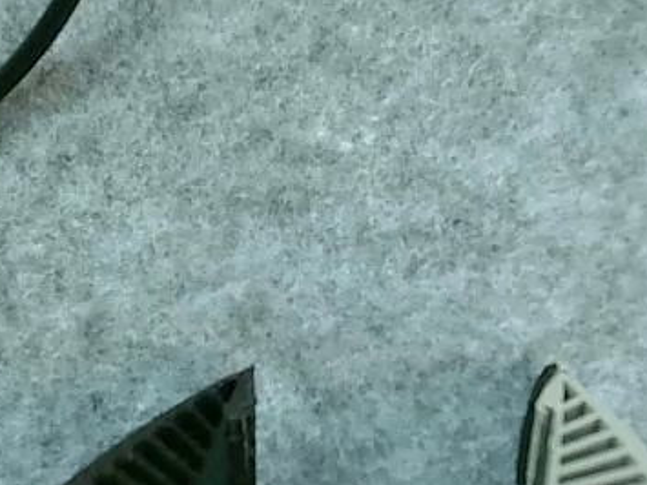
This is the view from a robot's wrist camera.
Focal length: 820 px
Operator: Along the viewing direction, how far away is point <553, 285>? Answer in m. Digits only.
Robot: 0.127
Operator: Next, the distance between point <243, 219> and point <184, 119>. Answer in m. Digits only.
Robot: 0.020
Operator: What's the camera depth reading for point <184, 119>? Answer in m. Digits only.
Robot: 0.137
Operator: Range to point <79, 55>? Answer in m. Digits only.
Robot: 0.140
Operator: Please tell me the depth of point <436, 66> as seen from the camera. Answer in m. Digits only.
Robot: 0.133
